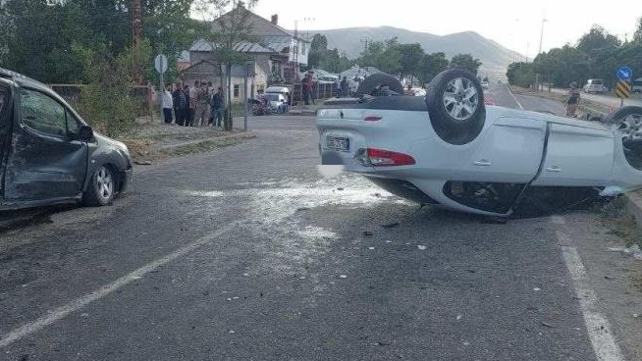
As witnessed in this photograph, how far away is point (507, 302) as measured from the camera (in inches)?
206

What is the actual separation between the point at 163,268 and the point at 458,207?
12.7 feet

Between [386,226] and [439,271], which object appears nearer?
[439,271]

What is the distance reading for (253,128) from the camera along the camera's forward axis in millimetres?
26767

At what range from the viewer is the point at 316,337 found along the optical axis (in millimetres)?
4347

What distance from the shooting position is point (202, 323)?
4.54 meters

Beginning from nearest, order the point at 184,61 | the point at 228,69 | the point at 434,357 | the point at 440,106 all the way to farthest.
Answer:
the point at 434,357 → the point at 440,106 → the point at 228,69 → the point at 184,61

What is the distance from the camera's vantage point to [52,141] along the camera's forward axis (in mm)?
7927

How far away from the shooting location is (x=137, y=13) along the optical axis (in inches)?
1121

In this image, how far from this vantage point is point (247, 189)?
10.7 meters

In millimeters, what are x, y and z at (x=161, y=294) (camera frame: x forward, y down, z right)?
(5140, 936, -1305)

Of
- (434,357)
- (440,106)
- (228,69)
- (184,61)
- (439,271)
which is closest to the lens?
(434,357)

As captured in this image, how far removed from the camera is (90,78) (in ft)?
49.8

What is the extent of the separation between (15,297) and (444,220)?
208 inches

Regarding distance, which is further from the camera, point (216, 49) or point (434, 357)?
point (216, 49)

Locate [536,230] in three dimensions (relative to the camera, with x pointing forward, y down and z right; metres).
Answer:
(7.96, 0.60, 2.58)

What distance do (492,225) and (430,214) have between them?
2.87ft

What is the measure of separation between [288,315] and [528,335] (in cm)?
169

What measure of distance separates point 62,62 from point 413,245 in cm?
3867

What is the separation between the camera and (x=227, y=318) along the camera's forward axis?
15.3ft

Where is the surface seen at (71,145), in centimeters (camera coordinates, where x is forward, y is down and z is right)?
(828, -46, -330)

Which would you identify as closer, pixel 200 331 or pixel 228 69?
pixel 200 331

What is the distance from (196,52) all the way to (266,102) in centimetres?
3172
